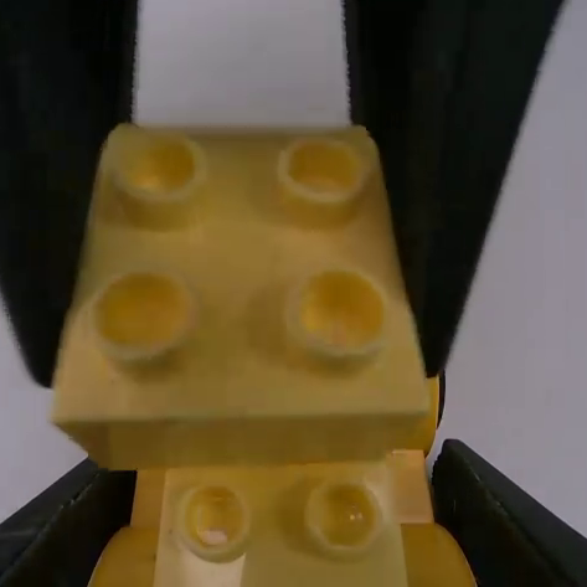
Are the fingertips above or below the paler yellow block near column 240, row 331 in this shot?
Below
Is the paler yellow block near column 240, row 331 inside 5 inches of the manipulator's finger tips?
Yes
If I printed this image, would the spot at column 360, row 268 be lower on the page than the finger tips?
No
